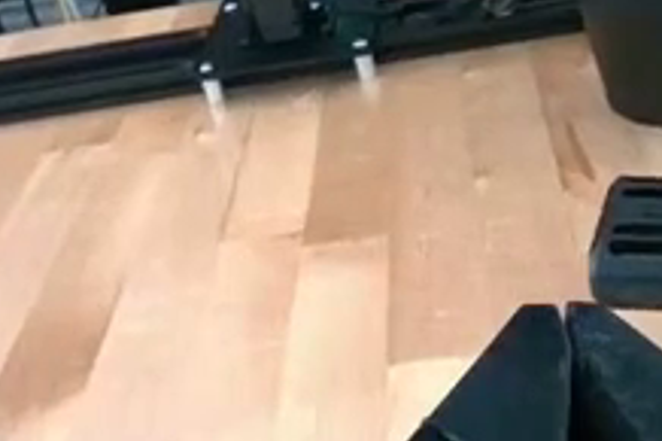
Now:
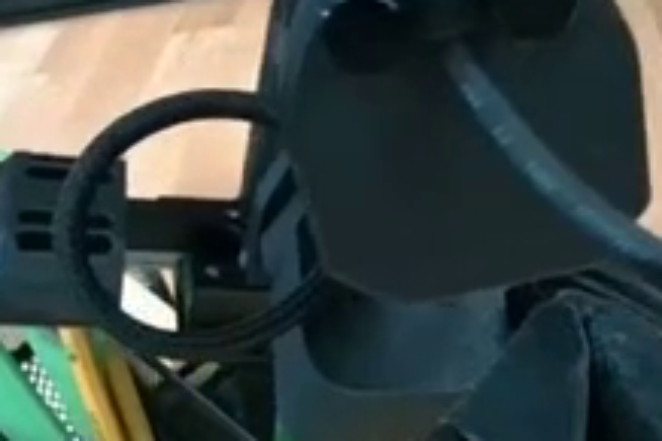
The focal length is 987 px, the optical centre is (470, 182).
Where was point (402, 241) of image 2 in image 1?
moved
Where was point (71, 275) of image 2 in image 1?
moved
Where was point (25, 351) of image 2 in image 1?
out of view
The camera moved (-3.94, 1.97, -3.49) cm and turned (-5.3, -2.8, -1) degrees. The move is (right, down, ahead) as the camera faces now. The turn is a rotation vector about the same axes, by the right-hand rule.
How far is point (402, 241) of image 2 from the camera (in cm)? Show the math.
Same point in image 1: it moved, so can't triangulate
Depth ≈ 16.8 cm
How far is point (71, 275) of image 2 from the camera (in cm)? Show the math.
Same point in image 1: it moved, so can't triangulate
Depth ≈ 23.2 cm
